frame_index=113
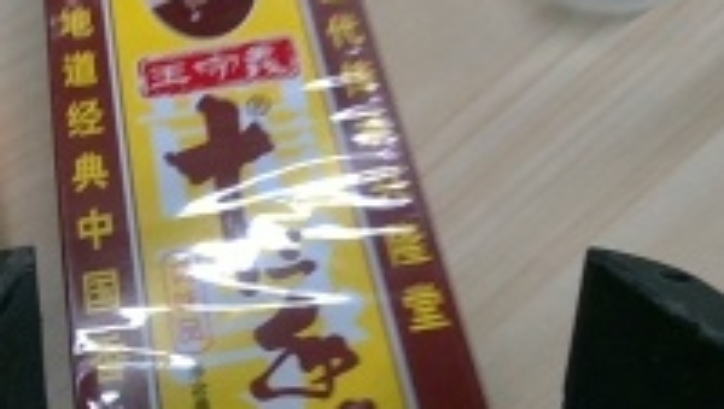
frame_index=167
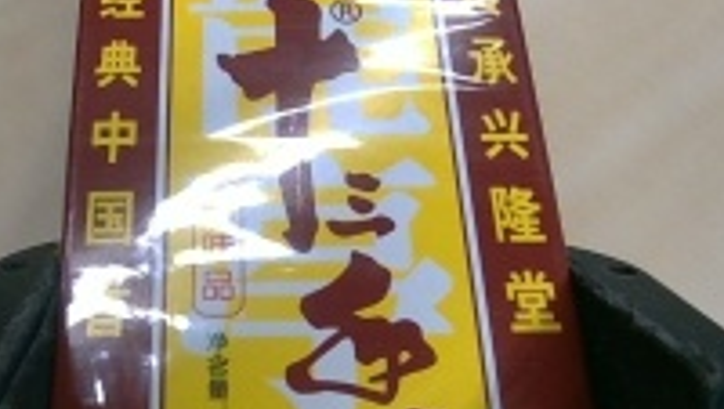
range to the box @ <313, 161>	8.6 centimeters
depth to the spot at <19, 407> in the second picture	6.6 centimeters
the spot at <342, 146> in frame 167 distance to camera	8.7 centimeters
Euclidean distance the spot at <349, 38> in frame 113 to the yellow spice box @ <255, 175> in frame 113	3.3 centimeters
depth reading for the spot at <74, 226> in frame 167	7.9 centimeters
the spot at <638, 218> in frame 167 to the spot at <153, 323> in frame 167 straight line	12.7 centimeters
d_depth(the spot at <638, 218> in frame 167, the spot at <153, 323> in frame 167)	10.0 centimeters
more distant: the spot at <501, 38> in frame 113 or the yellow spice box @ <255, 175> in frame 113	the spot at <501, 38> in frame 113
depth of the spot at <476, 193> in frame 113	16.1 centimeters
